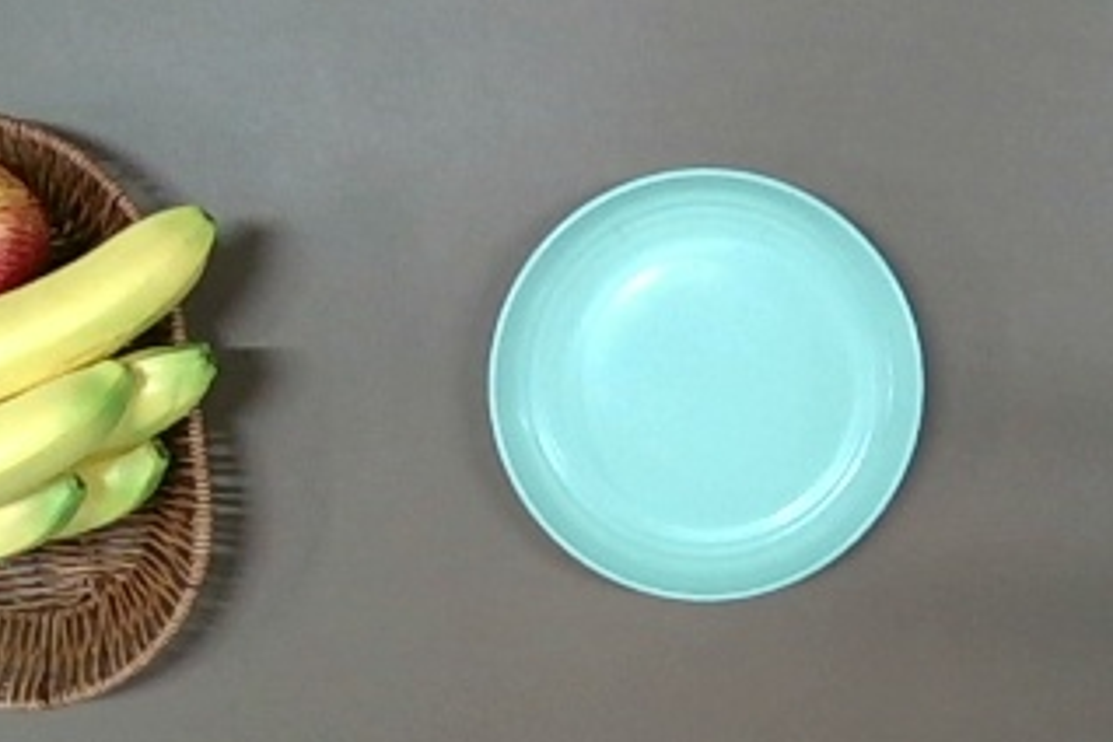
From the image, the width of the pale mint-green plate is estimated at 20.1 centimetres.
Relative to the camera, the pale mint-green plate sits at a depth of 64.1 centimetres.
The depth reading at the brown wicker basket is 65.7 centimetres.
